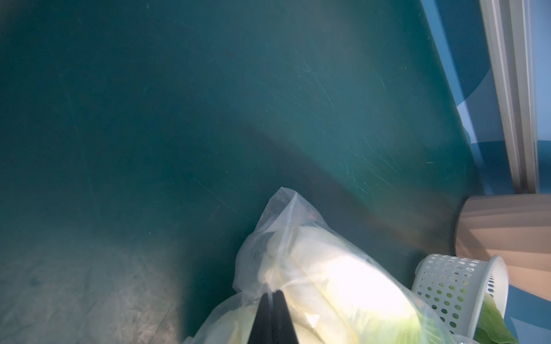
Pixel 143,226 is at a depth of 119mm.
Measured from the camera, pixel 94,44 is 101mm away.
The depth of pixel 493,148 is 399mm.
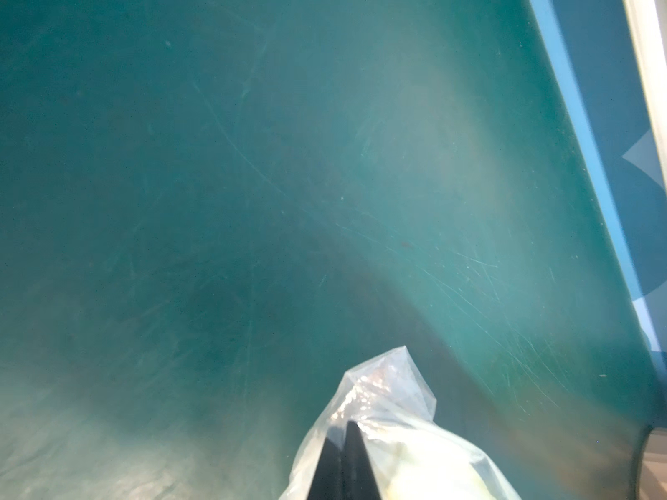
Pixel 143,95 is at a depth of 112mm.
Measured from the camera, pixel 276,453 is 127mm away.
The depth of pixel 572,452 is 277mm.
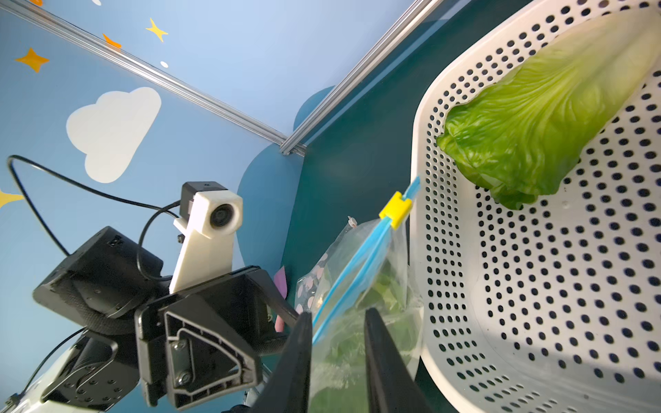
Pixel 129,165 is at a depth of 667mm.
Measured from the camera, pixel 418,14 is 433mm away.
The depth of pixel 239,49 is 630mm.
